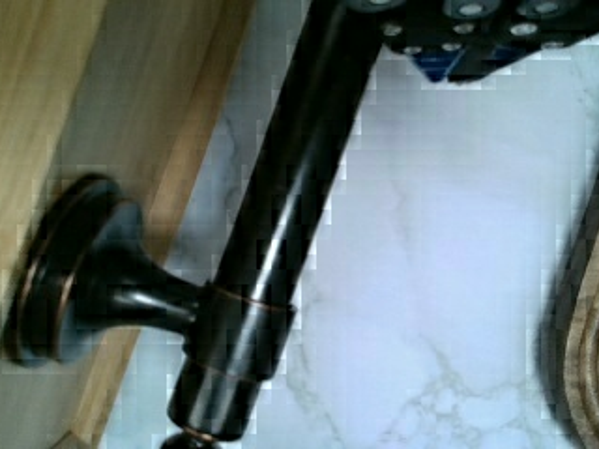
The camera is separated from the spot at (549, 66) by 0.231 metres.
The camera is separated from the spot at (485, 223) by 0.231 metres.
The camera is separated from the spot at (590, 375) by 0.220 metres.
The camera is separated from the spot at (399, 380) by 0.233 metres.
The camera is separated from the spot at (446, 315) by 0.232 metres.
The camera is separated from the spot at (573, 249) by 0.230 metres.
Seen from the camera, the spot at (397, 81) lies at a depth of 0.230 metres.
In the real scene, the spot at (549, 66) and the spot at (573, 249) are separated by 0.076 metres, point to point.
